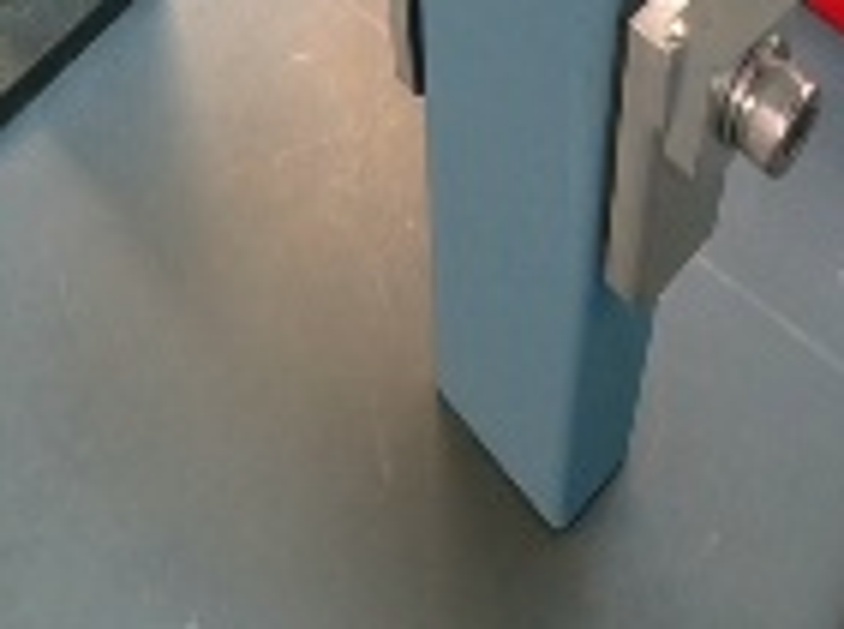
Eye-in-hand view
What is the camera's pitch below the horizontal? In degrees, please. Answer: around 56°
